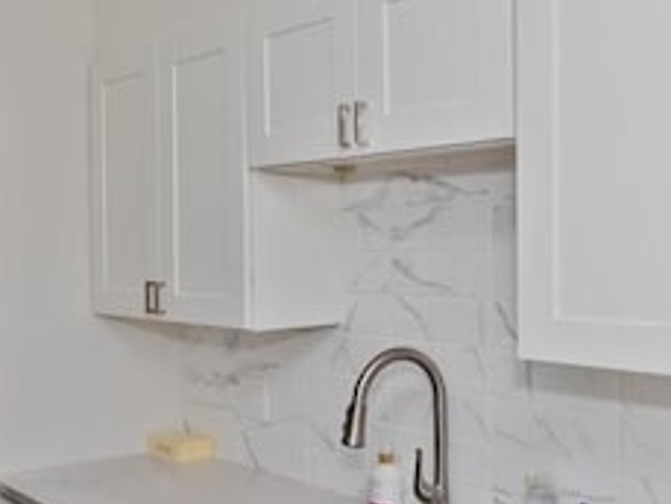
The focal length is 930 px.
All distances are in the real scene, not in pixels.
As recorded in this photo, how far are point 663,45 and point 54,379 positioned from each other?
2000 mm

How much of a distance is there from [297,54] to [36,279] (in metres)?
1.17

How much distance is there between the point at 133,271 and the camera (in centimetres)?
261

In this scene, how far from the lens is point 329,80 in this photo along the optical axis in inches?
77.7

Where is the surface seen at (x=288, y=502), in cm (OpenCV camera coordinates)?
(-12, 63, 232)

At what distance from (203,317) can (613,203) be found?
1188 mm

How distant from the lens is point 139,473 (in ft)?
8.65

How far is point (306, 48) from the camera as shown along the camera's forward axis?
2028 millimetres

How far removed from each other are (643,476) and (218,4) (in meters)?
1.56

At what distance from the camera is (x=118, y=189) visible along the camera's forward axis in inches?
105

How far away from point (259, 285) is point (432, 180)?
476 millimetres

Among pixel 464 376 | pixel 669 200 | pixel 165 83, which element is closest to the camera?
pixel 669 200

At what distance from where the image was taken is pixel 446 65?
174cm

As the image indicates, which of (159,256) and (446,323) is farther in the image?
(159,256)

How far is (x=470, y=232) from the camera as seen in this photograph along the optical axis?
207cm

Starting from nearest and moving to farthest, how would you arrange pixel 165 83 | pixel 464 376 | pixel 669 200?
1. pixel 669 200
2. pixel 464 376
3. pixel 165 83

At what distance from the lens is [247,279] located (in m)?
2.22

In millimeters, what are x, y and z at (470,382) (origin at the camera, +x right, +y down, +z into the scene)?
(292, 290, 2060)

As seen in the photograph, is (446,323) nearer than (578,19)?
No

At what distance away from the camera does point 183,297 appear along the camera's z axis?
7.94 ft

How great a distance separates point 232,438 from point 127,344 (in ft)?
1.52

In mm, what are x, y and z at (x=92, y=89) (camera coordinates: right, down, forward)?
(-742, -488, 2814)

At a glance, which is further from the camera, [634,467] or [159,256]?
[159,256]
